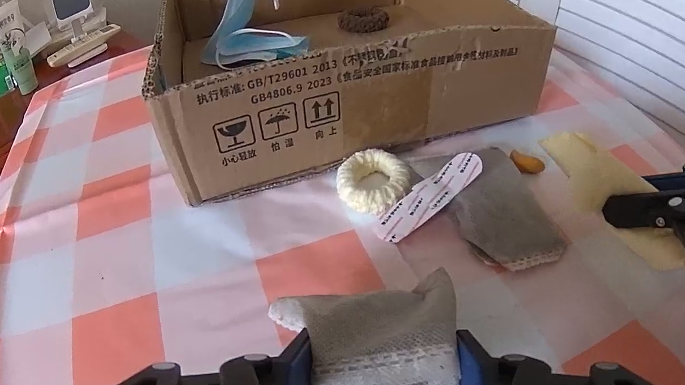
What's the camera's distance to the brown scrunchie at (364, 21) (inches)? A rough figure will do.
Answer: 14 in
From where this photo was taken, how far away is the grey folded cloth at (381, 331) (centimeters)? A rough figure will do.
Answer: 14 cm
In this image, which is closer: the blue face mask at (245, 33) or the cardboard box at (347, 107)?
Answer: the cardboard box
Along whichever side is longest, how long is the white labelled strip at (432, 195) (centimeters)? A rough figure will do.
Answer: 7 cm
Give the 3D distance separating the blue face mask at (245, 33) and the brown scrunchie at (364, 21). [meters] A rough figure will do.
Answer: 0.11 m
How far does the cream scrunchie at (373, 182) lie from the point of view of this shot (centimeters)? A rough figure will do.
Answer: 23 cm
